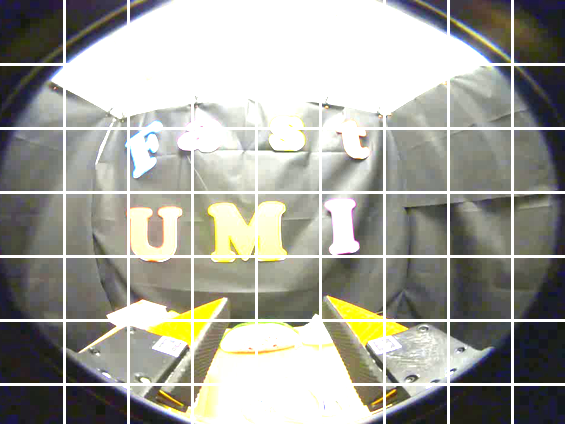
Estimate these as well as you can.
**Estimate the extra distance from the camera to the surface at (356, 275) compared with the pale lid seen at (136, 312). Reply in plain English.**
388 mm.

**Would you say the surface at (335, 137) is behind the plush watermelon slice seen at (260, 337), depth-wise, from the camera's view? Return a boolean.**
true

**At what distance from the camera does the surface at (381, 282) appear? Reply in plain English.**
About 856 mm.

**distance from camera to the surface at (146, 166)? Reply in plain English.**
Roughly 840 mm from the viewpoint.

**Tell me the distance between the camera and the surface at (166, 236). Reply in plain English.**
It's about 796 mm away.

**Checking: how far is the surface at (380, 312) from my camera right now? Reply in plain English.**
Roughly 828 mm.

